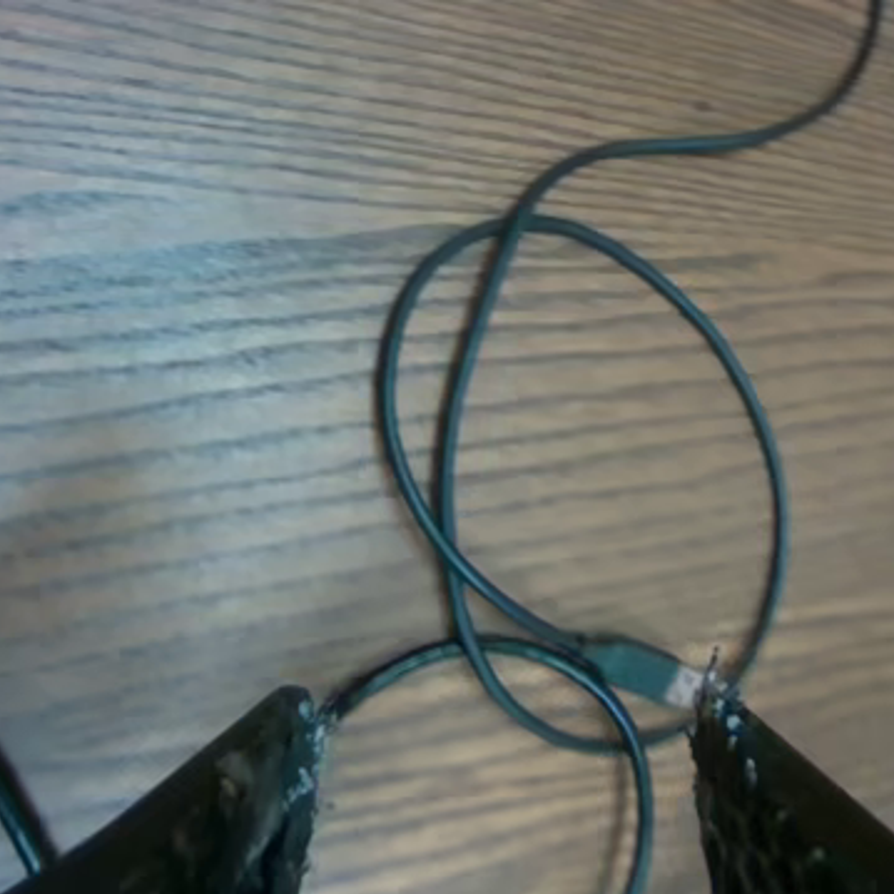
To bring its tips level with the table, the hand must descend 111 millimeters.
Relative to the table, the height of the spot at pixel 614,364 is 0 millimeters.
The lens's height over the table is 196 millimeters.
